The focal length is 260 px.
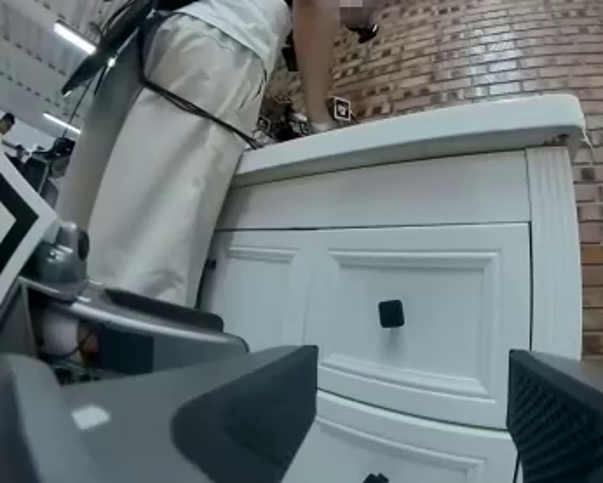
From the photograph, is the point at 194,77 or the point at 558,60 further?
the point at 558,60

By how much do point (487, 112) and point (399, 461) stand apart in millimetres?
439

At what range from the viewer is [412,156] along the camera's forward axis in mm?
319

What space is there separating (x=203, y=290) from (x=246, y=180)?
0.265 meters

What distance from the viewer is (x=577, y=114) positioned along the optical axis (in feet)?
0.513

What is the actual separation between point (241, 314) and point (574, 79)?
1.266 m

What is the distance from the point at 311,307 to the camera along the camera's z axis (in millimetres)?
396

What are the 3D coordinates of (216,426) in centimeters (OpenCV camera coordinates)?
(-2.3, 4.3, 6.0)

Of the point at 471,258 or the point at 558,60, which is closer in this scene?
the point at 471,258

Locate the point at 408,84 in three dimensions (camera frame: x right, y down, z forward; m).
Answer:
(0.431, -0.711, 0.993)

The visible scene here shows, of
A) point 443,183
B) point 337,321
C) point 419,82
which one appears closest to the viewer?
point 443,183

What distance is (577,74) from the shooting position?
48.4 centimetres

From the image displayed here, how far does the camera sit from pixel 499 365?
20.1 cm

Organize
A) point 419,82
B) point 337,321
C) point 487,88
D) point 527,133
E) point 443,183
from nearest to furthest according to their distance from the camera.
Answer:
point 527,133 → point 443,183 → point 337,321 → point 487,88 → point 419,82

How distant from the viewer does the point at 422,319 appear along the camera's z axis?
27.4cm

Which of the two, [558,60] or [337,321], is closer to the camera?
[337,321]

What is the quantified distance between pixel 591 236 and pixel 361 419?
78.8 cm

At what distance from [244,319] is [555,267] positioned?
48.7 centimetres

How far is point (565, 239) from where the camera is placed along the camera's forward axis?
0.174m

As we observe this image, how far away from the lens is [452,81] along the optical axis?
2.774 ft

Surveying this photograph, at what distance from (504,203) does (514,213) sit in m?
0.018

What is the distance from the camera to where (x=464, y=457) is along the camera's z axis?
0.667 feet

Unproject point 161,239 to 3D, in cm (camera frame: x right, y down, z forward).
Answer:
(-23.8, -0.1, 46.1)
